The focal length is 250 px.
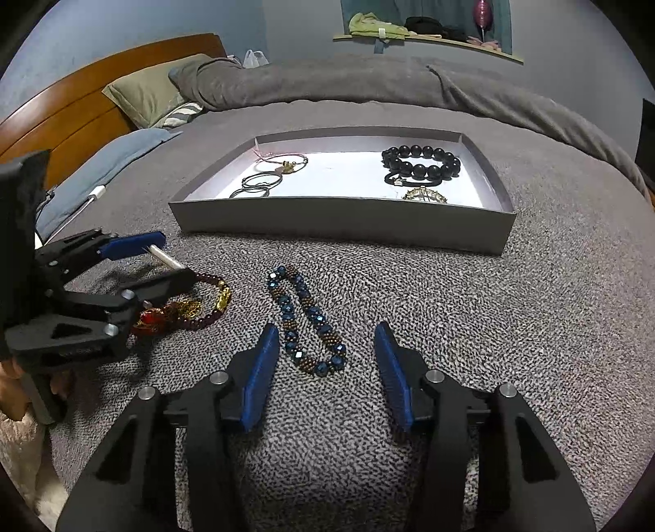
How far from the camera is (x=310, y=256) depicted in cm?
17.3

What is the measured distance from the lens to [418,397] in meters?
0.064

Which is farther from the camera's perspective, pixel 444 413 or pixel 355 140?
pixel 355 140

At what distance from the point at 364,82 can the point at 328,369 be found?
0.732 metres

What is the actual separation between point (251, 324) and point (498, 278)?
0.156m

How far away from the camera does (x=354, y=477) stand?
72 millimetres

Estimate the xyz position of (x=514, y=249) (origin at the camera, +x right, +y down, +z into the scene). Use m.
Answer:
(0.143, -0.015, 0.149)

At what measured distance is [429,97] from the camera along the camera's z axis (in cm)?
50.1

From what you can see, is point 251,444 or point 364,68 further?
point 364,68

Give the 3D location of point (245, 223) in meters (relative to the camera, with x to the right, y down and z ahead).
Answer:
(-0.062, -0.036, 0.193)

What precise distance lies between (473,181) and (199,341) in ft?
0.913

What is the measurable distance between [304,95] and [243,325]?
2.472 feet

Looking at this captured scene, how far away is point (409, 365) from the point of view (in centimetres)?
8.0

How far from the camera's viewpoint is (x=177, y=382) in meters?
0.113

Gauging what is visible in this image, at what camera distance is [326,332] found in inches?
4.96

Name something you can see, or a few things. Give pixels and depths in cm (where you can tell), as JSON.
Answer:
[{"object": "wooden headboard", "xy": [61, 110]}, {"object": "grey tray", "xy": [340, 224], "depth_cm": 17.1}, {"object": "grey knit cover", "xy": [490, 327], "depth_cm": 11.2}, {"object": "rolled duvet", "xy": [368, 82], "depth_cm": 55.6}, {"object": "blue bead bracelet", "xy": [306, 316]}]

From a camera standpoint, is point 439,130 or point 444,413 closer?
point 444,413

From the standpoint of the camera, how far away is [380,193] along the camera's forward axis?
222mm
